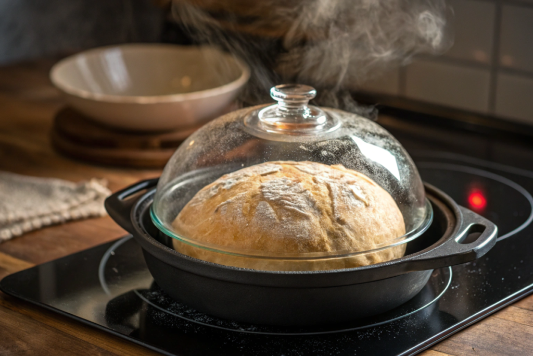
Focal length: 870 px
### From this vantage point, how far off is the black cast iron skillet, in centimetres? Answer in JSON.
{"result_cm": 70.4}

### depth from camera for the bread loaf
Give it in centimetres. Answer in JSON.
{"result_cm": 73.9}

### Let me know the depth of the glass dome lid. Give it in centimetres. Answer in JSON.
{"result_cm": 75.4}

